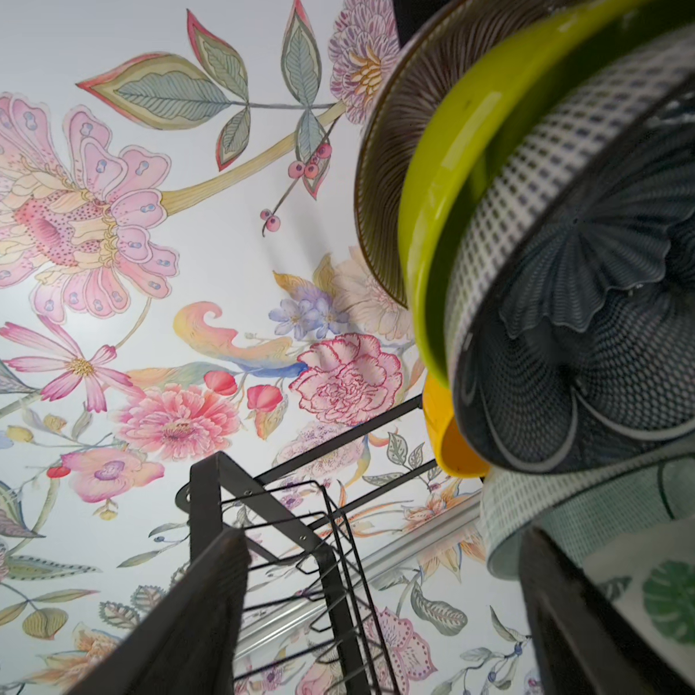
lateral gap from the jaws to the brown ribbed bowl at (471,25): 1.0 inches to the right
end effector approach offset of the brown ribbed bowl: 2.4 inches
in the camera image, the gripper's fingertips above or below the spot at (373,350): below
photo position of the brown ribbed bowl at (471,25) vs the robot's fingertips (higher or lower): higher
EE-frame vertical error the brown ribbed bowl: 4.3 inches up
